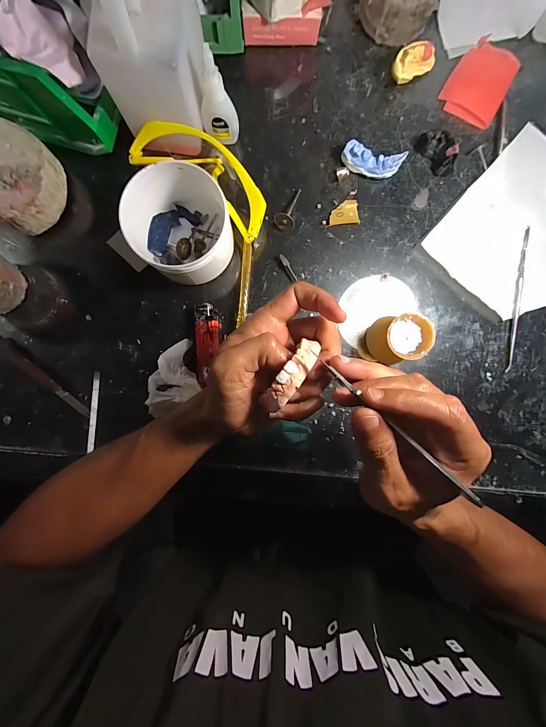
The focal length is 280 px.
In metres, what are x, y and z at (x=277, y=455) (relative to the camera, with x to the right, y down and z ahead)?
(0.005, 0.100, 0.306)

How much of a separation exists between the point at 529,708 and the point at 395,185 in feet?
1.47

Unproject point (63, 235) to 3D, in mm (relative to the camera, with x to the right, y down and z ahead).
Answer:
(-224, -138, 301)

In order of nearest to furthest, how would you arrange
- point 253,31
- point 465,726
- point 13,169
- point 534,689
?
point 465,726 < point 534,689 < point 13,169 < point 253,31

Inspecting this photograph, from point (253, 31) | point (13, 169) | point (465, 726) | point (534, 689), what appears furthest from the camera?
point (253, 31)

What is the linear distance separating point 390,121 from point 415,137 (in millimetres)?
33

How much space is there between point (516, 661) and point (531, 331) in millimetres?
301

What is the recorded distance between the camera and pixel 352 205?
0.996 ft

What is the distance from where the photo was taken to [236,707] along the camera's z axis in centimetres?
16.7

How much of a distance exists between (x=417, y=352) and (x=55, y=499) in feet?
1.13

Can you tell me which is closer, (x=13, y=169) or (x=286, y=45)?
(x=13, y=169)

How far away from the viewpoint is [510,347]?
1.010 ft

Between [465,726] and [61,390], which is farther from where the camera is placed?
[61,390]

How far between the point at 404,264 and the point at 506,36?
10.73 inches

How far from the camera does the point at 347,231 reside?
308 millimetres

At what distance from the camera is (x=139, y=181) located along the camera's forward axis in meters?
0.24

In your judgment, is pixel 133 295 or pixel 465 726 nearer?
pixel 465 726

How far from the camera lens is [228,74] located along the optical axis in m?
0.30

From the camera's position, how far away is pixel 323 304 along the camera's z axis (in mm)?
194

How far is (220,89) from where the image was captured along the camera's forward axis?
247 millimetres

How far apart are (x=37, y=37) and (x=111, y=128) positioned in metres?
0.07

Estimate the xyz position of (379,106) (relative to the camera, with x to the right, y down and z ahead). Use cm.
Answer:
(11.7, -28.2, 30.9)

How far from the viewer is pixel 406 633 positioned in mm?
248
